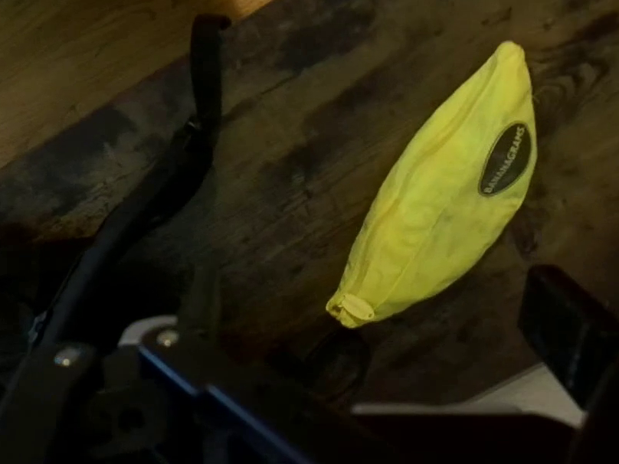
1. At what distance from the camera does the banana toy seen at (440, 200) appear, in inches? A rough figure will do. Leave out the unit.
15
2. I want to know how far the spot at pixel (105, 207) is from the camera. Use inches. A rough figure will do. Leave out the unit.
16
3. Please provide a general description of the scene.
A banana-shaped fabric pouch lies on a dark, worn wooden surface in dim lighting. A black strap-like object extends along the left side, and dark mechanical parts are visible along the lower edge.
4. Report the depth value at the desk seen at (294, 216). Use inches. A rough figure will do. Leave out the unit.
17
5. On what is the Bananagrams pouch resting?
The pouch is resting on a dark wooden surface.
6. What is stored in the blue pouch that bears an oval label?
The pouch with the oval label is yellow rather than blue, and its contents cannot be seen.
